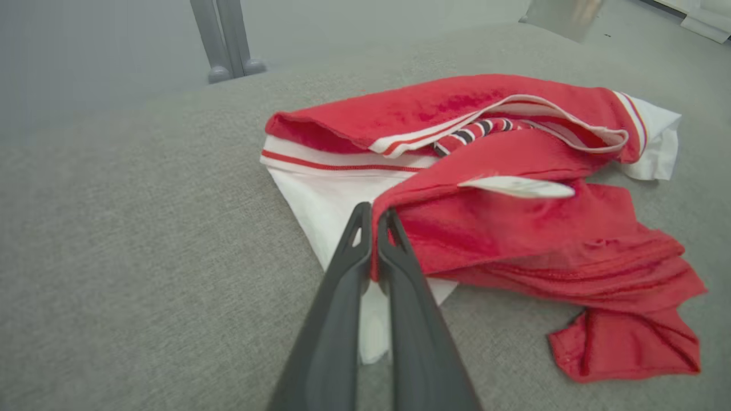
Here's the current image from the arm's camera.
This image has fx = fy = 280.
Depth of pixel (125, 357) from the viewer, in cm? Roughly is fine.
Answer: 11cm
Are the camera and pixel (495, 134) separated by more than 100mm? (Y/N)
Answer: Y
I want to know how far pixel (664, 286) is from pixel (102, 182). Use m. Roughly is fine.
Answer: 0.33m
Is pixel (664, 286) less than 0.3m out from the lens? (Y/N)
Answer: Y
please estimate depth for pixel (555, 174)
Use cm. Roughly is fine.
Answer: 16cm
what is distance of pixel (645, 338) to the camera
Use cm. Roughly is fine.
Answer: 13cm
